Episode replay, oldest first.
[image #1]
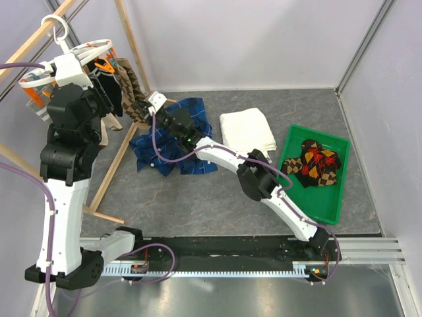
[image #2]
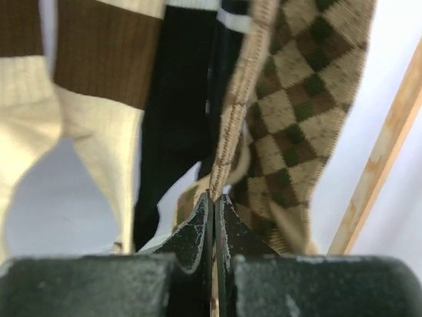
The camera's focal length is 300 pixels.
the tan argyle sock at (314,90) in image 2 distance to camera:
0.151 m
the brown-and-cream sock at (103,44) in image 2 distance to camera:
0.205 m
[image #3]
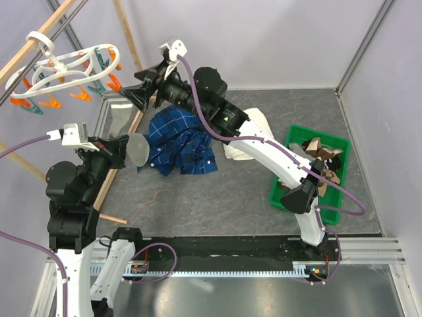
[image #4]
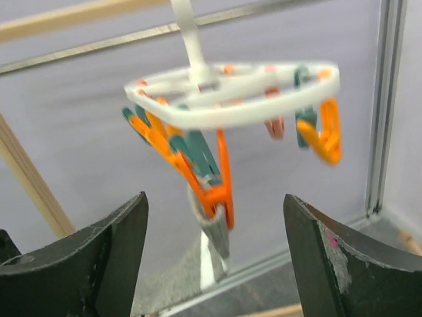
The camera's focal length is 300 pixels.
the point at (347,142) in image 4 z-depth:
0.691 m
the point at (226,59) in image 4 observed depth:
0.518 m
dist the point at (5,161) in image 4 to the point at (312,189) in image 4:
0.618 m
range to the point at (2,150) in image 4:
0.336 m
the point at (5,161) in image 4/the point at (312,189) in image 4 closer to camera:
the point at (5,161) in image 4
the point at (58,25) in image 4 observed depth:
0.280 m
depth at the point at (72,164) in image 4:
0.525 m
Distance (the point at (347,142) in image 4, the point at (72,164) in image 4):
0.585 m
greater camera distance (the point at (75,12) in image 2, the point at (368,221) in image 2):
the point at (368,221) in image 2
